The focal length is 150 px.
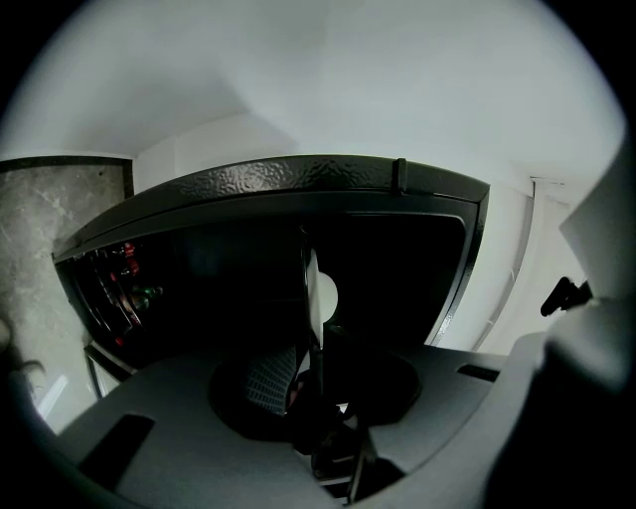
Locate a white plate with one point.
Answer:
(312, 289)

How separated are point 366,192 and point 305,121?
0.493 meters

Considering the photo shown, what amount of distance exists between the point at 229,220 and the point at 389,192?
11.0 centimetres

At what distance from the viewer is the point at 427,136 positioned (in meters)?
0.423

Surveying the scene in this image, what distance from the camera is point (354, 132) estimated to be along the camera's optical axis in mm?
410

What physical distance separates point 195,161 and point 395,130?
0.716 meters

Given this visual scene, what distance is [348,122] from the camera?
1.299 ft

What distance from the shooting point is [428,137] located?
425 millimetres

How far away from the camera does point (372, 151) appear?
0.440 meters

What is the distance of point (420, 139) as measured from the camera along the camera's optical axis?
1.405 ft

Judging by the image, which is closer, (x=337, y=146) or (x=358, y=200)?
(x=358, y=200)

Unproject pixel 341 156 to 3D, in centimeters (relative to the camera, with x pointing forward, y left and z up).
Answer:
(7.3, -1.2, 5.4)

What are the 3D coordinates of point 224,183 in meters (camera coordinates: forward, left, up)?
(0.073, 0.055, 0.041)

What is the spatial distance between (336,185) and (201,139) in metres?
0.610

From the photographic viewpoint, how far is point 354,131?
40.9cm

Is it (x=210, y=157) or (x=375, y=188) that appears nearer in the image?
(x=375, y=188)

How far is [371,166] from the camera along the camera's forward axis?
7.6 centimetres
